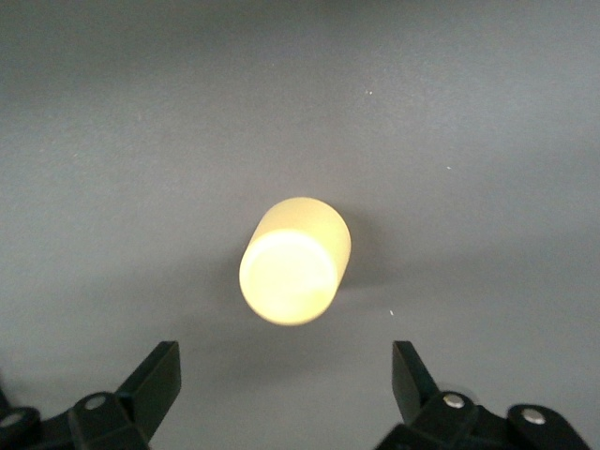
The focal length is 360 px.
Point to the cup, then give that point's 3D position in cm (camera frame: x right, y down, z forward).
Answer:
[293,273], at (-0.5, 2.7, 20.7)

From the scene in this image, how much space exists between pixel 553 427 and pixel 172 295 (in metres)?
0.27

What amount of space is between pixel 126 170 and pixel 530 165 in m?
0.31

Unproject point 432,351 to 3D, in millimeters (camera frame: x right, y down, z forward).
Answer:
(108, 103, 299)

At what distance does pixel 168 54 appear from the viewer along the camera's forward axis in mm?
268

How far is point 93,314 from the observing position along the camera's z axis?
1.010 ft

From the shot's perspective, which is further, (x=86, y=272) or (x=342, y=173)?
(x=86, y=272)

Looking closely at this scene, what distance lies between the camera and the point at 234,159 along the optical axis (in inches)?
11.01

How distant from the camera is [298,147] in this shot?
276 mm

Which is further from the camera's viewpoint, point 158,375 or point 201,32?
point 201,32

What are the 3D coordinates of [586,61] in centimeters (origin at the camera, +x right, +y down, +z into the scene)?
(20.2, -11.7, 25.6)

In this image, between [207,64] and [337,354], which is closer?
[207,64]

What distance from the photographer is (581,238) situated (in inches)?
10.91

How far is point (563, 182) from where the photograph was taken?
0.888 feet

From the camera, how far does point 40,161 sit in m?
0.29

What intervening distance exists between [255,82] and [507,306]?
26.4 centimetres

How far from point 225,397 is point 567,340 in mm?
290

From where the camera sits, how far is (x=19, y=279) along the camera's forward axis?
30.5 cm
